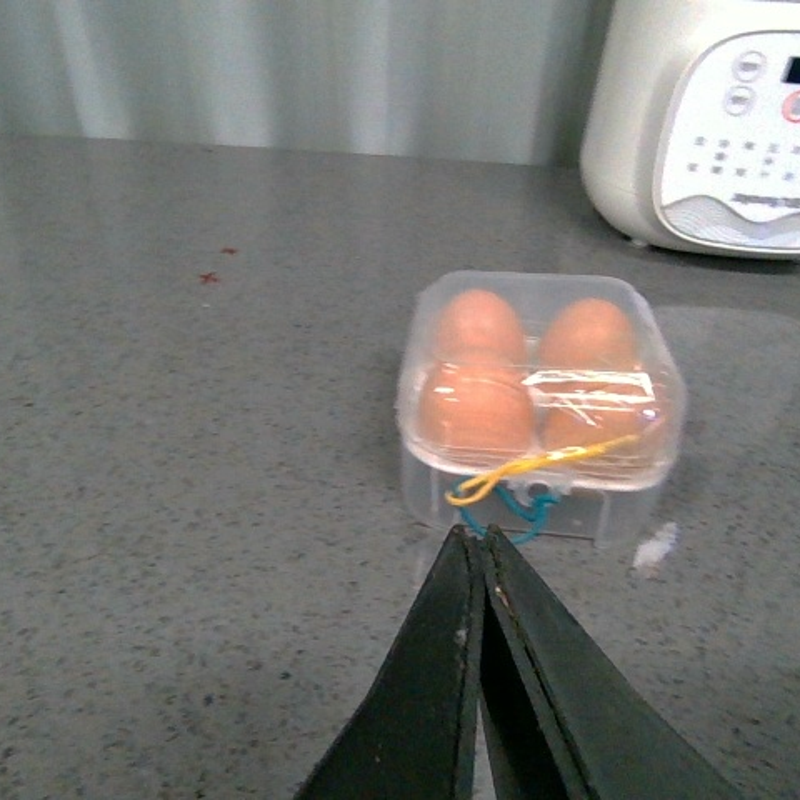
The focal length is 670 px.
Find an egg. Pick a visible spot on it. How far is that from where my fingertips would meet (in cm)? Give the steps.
Where the fingertips would meet: pixel (464, 550), depth ≈ 10.2 cm
Egg: pixel (590, 337), depth ≈ 25.9 cm
Forward = object depth − fingertip depth = 25.9 − 10.2 = 15.7 cm
Right of the fingertips ≈ 6.3 cm
Down from the fingertips ≈ -5.0 cm
Distance = √(forward² + right² + down²) = √(15.7² + 6.3² + (-5.0)²) = 17.6 cm
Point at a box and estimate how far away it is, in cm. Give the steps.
Position in the image: (512, 400)
Opposite edges: (399, 389), (681, 419)
Span in pixels = √((681 − 399)² + (419 − 389)²) = 284 px
True span ≈ 9.6 cm
Distance from the camera = focal length × true span ÷ span in pixels = 670 × 9.6 ÷ 284 = 22.6 cm
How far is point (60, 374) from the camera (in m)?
0.318
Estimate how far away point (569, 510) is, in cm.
23.4
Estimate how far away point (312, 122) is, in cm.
68.3
